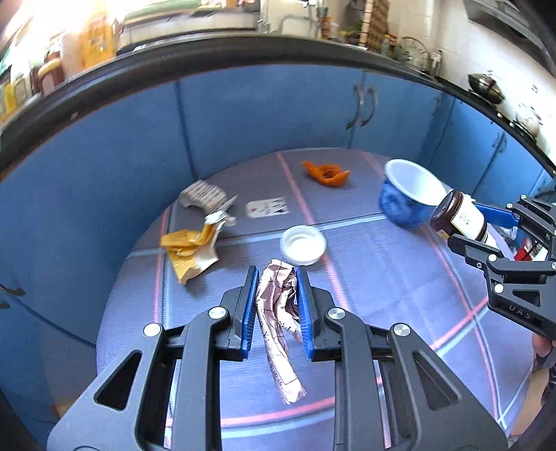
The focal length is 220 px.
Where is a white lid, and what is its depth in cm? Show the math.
Pixel: (303, 243)
Edges: (280, 245), (326, 245)
Apparent size = 326 - 280 = 46 px
Physical size ≈ 4.3 cm
Distance from the camera = focal length × physical size / apparent size = 220 × 4.3 / 46 = 20.6 cm
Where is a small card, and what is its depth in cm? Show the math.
Pixel: (267, 207)
Edges: (245, 211), (286, 205)
Apparent size = √((286 - 245)² + (211 - 205)²) = 41 px
Physical size ≈ 4.6 cm
Distance from the camera = focal length × physical size / apparent size = 220 × 4.6 / 41 = 24.7 cm
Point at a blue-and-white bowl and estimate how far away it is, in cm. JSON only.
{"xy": [410, 198], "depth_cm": 19.2}
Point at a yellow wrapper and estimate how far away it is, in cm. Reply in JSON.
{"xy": [189, 250], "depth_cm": 18.7}
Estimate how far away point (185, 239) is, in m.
0.188
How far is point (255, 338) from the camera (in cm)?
14.7
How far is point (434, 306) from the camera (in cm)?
16.3
